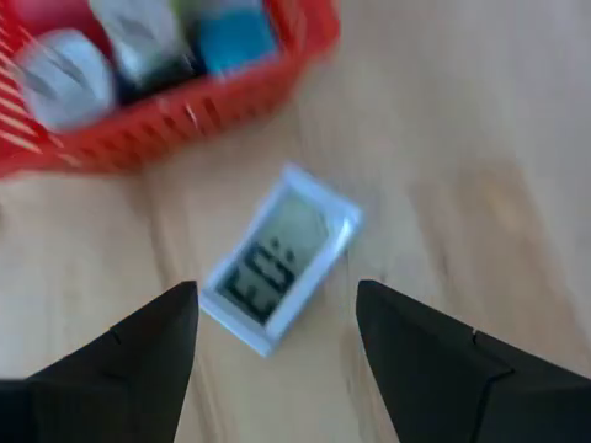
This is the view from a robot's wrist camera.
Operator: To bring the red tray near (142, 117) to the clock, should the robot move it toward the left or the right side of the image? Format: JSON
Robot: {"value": "right"}
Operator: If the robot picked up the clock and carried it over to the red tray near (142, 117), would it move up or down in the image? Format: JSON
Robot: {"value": "up"}
